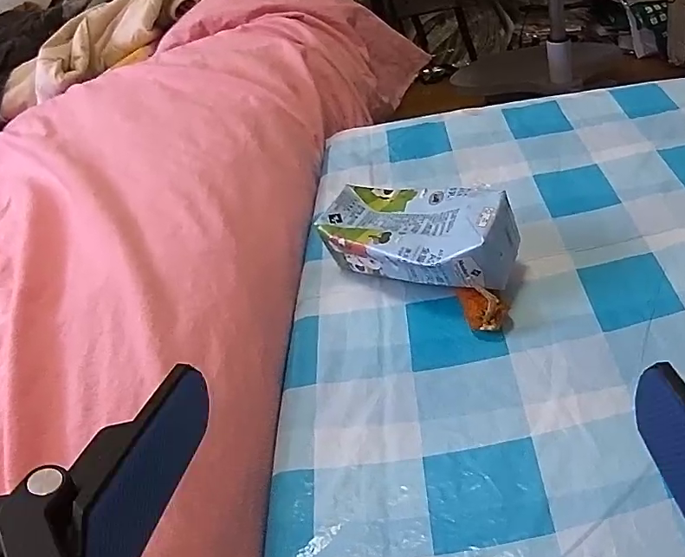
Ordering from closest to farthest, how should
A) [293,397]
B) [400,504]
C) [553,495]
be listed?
[553,495]
[400,504]
[293,397]

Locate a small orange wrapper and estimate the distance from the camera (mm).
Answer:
(486,307), 297 mm

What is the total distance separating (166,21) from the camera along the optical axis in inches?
29.97

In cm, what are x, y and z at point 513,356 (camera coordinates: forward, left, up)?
(28.8, -9.5, -4.5)

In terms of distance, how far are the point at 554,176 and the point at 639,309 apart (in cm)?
14.8

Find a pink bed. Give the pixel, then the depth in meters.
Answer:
[33, 263], 0.382 meters

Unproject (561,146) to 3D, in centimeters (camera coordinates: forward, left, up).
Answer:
(41.3, -18.3, 10.9)

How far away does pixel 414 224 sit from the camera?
0.327m

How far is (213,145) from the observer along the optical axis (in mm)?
459

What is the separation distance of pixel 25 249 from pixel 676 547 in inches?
19.11

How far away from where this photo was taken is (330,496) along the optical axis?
256 millimetres

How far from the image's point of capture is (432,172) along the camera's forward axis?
43.3 centimetres

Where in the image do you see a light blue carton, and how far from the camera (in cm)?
(423, 237), 31.4 cm

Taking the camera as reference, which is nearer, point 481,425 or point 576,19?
point 481,425

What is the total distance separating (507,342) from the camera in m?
0.297

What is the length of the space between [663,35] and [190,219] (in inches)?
58.49

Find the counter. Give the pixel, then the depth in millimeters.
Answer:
[596,533], 203 millimeters

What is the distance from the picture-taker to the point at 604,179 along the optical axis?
37.0cm

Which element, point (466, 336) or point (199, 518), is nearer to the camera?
point (199, 518)

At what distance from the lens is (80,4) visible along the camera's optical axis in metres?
0.914
